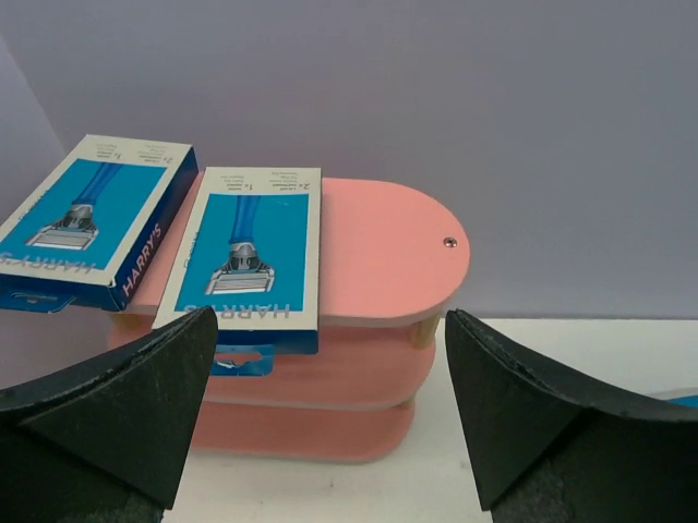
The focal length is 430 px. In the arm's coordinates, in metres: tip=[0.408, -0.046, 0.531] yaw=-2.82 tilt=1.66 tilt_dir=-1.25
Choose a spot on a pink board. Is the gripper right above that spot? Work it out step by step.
Pink board: at (390, 271)
Going straight down, the gripper lands at: (329, 450)
Gap right in the image ≈ 0.047 m
Gap up in the image ≈ 0.166 m
Image right, in the arm's axes = (cos(yaw), sin(yaw)) = (cos(-2.82), sin(-2.82)) = (-0.949, -0.316)
Image up, in the arm's axes = (-sin(yaw), cos(yaw)) = (0.316, -0.949)
Move = gap right × image right + gap up × image up = 0.047 × (-0.949, -0.316) + 0.166 × (0.316, -0.949) = (0.008, -0.172) m
New position = tip + move = (0.408, -0.046) + (0.008, -0.172) = (0.416, -0.218) m
Distance to move = √(0.008² + (-0.172)²) = 0.172 m
Lined up (within 0.02 m)? 0.172 ≥ 0.02, so no
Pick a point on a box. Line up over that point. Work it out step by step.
Box: at (79, 245)
Going straight down, the gripper lands at: (329, 450)
Gap right in the image ≈ -0.203 m
Gap up in the image ≈ 0.150 m
Image right, in the arm's axes = (cos(yaw), sin(yaw)) = (cos(-2.82), sin(-2.82)) = (-0.949, -0.316)
Image up, in the arm's axes = (-sin(yaw), cos(yaw)) = (0.316, -0.949)
Move = gap right × image right + gap up × image up = -0.203 × (-0.949, -0.316) + 0.150 × (0.316, -0.949) = (0.240, -0.078) m
New position = tip + move = (0.408, -0.046) + (0.240, -0.078) = (0.648, -0.124) m
Distance to move = √(0.240² + (-0.078)²) = 0.252 m
Lined up before the move (within 0.02 m)? 0.252 ≥ 0.02, so no
